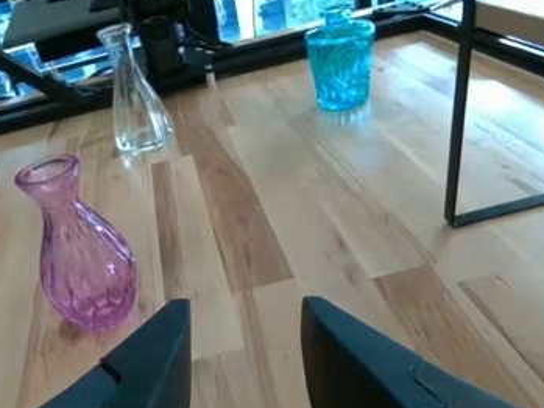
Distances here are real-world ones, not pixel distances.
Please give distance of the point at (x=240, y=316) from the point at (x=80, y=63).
About 88.4 centimeters.
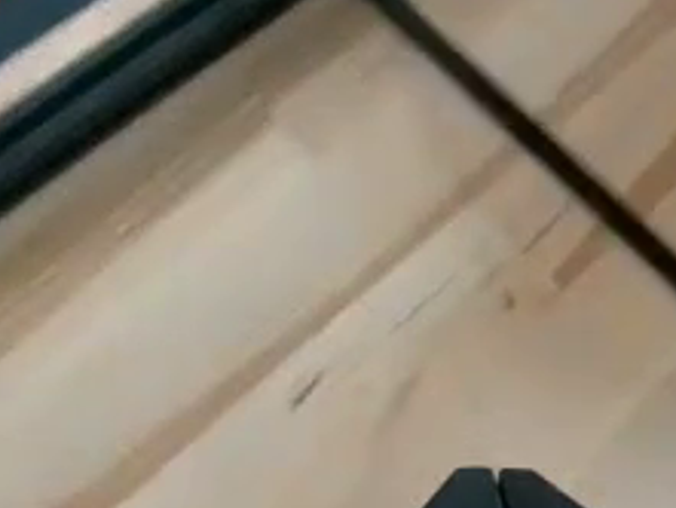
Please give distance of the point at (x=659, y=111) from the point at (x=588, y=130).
About 2.9 centimeters.
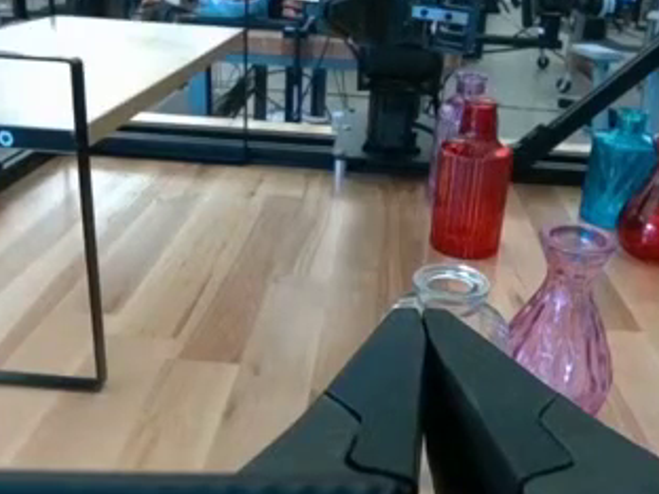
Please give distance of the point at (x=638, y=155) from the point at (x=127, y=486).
About 64.2 centimeters.
